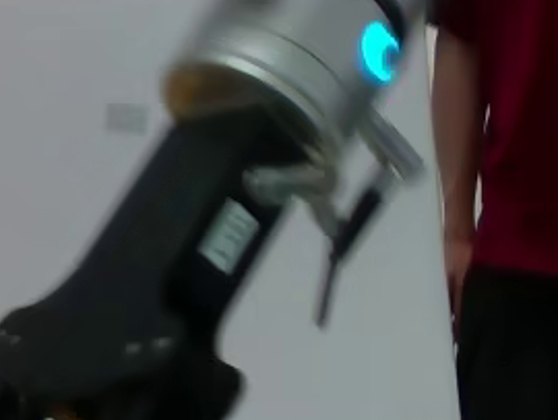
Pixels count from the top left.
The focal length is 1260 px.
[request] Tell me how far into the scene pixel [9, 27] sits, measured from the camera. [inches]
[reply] 34.0 inches or so.
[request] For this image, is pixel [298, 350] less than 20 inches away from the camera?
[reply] no
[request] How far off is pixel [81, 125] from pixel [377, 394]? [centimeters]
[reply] The distance is about 27.1 centimeters.
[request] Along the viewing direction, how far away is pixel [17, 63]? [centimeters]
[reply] Maybe 86.6 centimeters.
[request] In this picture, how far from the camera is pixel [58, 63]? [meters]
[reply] It's roughly 0.861 meters from the lens.
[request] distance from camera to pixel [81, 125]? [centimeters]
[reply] 86.2 centimeters, roughly.
